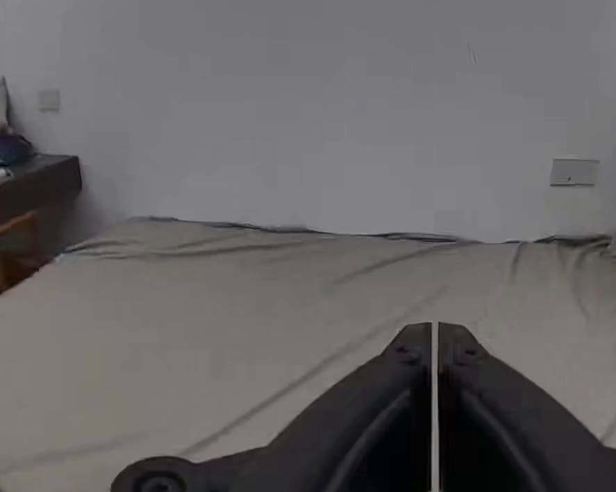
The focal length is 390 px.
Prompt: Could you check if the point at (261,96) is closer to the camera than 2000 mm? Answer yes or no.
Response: yes

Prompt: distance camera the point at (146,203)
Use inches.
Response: about 62.4 in

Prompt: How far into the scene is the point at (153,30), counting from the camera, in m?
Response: about 1.285 m

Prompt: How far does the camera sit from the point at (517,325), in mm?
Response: about 804 mm

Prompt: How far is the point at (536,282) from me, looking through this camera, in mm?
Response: about 957 mm

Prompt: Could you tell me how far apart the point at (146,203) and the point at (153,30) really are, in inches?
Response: about 26.3 in

